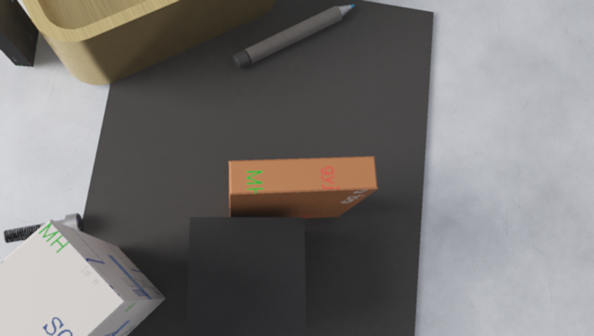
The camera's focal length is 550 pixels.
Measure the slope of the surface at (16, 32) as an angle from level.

approximately 90 degrees

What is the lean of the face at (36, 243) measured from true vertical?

approximately 90 degrees

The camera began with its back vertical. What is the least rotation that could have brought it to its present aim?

approximately 75 degrees

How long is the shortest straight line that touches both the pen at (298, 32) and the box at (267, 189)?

approximately 82 millimeters

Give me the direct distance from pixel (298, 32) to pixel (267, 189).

approximately 150 millimeters

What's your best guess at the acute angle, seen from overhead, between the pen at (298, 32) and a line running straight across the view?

approximately 30 degrees

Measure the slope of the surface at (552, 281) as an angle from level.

approximately 0 degrees

